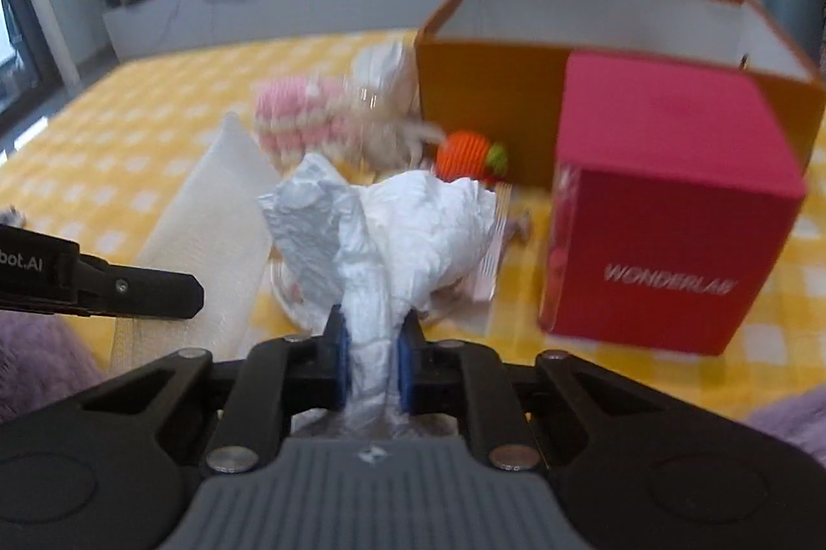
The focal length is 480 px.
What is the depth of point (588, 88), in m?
0.22
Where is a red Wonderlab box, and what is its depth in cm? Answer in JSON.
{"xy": [680, 183], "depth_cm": 16.1}
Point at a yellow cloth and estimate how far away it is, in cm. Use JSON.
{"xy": [95, 180], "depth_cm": 47.5}
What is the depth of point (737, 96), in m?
0.20
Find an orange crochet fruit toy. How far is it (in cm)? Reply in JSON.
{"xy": [466, 154], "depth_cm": 31.2}
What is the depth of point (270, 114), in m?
0.36
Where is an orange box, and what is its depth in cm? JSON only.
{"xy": [491, 52], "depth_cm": 28.9}
